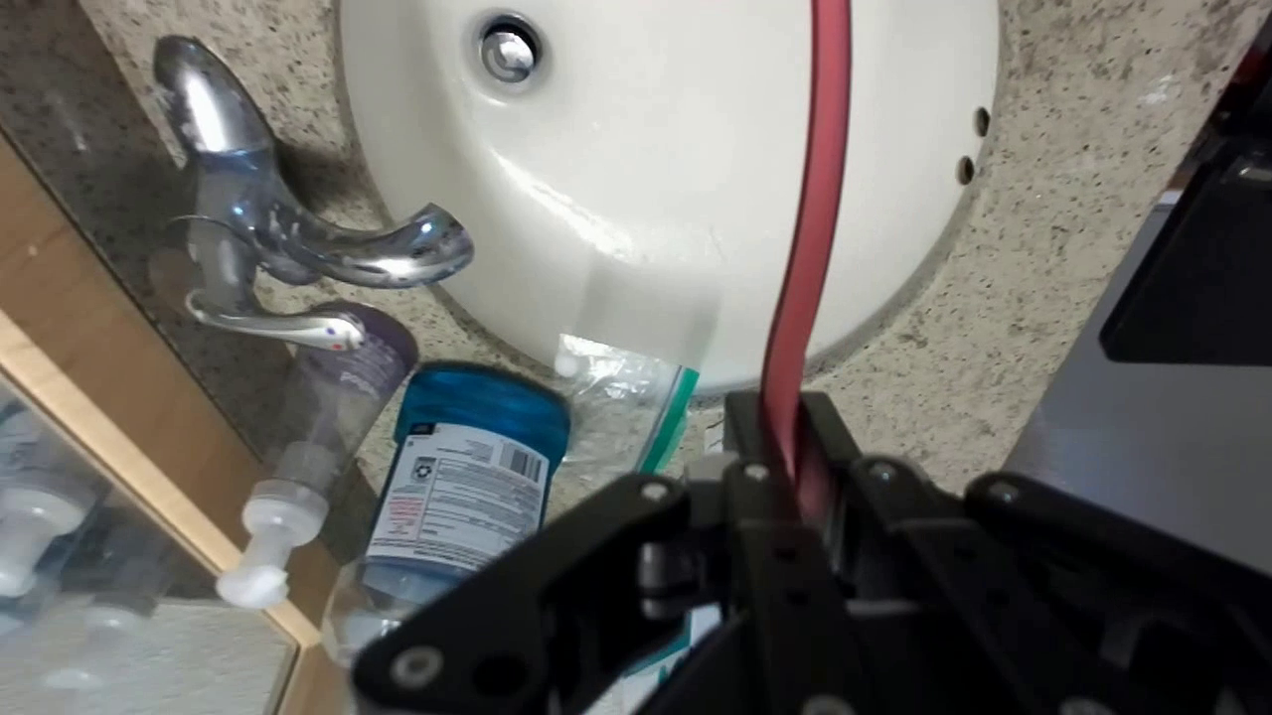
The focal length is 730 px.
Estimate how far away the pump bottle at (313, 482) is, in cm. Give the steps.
Physical span ≈ 19.6 cm
Edge pixels: (275, 601), (370, 307)
Span in the image = √((370 − 275)² + (601 − 307)²) = 309 px
Distance from the camera = focal length × physical span ÷ span in the image = 730 × 19.6 ÷ 309 = 46.3 cm
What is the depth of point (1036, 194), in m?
0.394
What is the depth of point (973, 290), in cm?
45.1
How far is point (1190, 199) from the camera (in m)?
0.471
